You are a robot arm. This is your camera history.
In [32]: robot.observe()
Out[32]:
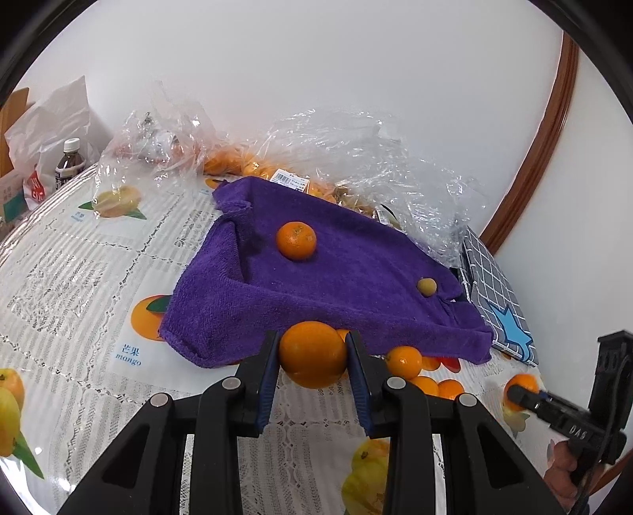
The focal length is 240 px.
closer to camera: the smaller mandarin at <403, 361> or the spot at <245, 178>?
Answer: Between the smaller mandarin at <403, 361> and the spot at <245, 178>, the one that comes first in depth is the smaller mandarin at <403, 361>.
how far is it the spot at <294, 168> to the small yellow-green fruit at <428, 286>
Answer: The direct distance between the spot at <294, 168> and the small yellow-green fruit at <428, 286> works out to 11.1 inches.
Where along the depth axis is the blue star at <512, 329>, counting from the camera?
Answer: The z-distance from the camera to the blue star at <512, 329> is 13.9 inches.
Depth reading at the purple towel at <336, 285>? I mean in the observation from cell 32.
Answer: The z-distance from the camera to the purple towel at <336, 285> is 9.8 inches.
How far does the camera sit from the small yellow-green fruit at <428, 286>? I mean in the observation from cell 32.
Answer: The distance from the camera to the small yellow-green fruit at <428, 286> comes out to 12.0 inches.
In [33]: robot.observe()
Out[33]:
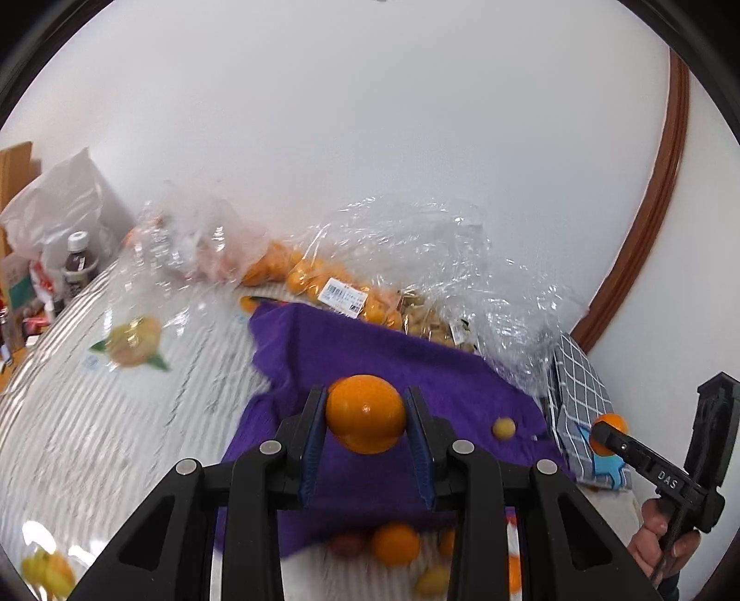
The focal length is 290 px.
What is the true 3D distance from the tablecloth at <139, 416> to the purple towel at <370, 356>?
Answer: Straight-line distance, the tablecloth at <139, 416> to the purple towel at <370, 356>: 9.6 inches.
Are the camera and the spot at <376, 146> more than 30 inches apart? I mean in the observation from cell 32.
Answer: No.
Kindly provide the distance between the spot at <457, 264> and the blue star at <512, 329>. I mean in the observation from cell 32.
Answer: The distance separating the spot at <457, 264> and the blue star at <512, 329> is roughly 7.7 inches.
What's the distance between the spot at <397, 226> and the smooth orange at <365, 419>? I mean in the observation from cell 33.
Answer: Taking depth into account, the spot at <397, 226> and the smooth orange at <365, 419> are 13.6 inches apart.
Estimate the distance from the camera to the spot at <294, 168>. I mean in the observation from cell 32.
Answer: The z-distance from the camera to the spot at <294, 168> is 15.1 inches.
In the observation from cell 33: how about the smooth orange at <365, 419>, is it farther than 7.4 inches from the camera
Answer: No.
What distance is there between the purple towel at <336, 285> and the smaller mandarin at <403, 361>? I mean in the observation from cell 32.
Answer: The distance separating the purple towel at <336, 285> and the smaller mandarin at <403, 361> is roughly 4.1 inches.
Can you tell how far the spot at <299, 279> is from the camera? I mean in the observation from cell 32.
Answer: Relative to the camera, the spot at <299, 279> sits at a depth of 9.0 inches.
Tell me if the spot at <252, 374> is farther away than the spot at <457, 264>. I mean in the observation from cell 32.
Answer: No.
